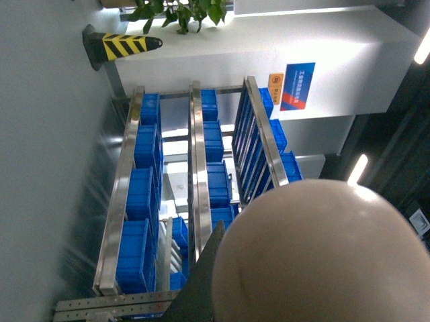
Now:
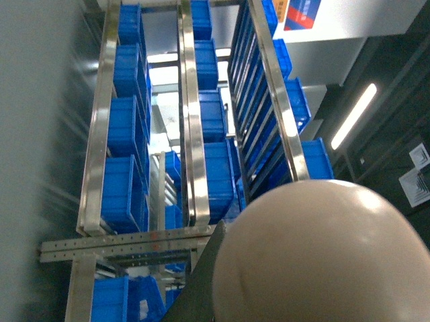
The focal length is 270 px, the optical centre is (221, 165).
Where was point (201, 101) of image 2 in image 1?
[208, 172]
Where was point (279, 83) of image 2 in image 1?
[276, 156]
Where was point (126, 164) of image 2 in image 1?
[141, 226]
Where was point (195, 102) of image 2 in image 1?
[203, 170]
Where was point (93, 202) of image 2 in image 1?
[110, 260]
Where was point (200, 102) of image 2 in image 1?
[207, 172]
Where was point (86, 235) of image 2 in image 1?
[100, 294]
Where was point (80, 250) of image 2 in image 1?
[92, 310]
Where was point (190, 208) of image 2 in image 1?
hidden
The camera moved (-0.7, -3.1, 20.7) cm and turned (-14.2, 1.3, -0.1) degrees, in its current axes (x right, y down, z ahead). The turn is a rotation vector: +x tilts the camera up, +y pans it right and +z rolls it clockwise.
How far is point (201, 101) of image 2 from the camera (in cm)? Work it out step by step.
Same point in image 1: (208, 172)
Lens distortion: small
Corrected for the turn = (208, 172) rotated by (14.2, -1.3, 0.1) degrees = (201, 104)
Parallax in y = 104 - 101 = 3 px, too small to triangulate
Estimated depth ≈ 171.8 cm
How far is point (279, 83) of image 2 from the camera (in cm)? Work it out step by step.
Same point in image 1: (276, 156)
Lens distortion: small
Corrected for the turn = (276, 156) rotated by (14.2, -1.3, 0.1) degrees = (272, 87)
Parallax in x = 272 - 279 = -7 px, too small to triangulate
Estimated depth ≈ 170.4 cm
